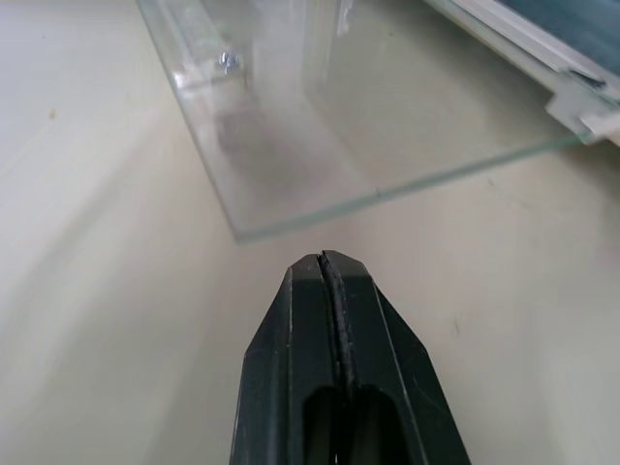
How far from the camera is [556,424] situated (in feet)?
0.344

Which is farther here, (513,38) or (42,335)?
(513,38)

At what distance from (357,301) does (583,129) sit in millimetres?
149

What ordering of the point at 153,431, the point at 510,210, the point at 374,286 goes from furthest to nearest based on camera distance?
the point at 510,210 > the point at 153,431 > the point at 374,286

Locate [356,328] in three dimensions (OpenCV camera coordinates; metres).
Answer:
(0.008, 0.016, 0.064)

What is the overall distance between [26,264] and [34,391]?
0.156 ft

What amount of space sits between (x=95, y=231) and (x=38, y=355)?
0.157 ft

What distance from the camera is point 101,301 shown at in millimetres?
124

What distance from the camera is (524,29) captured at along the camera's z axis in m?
0.171

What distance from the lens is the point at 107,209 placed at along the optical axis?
0.149 meters

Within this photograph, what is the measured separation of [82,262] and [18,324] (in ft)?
0.087

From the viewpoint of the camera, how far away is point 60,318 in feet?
0.393

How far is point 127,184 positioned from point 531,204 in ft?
0.554

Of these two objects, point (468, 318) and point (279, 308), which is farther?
point (468, 318)

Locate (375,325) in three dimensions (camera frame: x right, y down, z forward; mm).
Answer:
(12, 16, 65)

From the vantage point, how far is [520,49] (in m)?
0.172

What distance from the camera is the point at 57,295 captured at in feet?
0.410

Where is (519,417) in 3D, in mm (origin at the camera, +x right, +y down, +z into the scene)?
(60, 52, 106)

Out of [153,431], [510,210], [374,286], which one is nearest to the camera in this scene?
[374,286]

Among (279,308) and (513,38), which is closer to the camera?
(279,308)

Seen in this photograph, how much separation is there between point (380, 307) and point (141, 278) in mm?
92

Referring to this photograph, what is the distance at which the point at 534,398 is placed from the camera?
0.358 ft

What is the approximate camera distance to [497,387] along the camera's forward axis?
11.1 centimetres
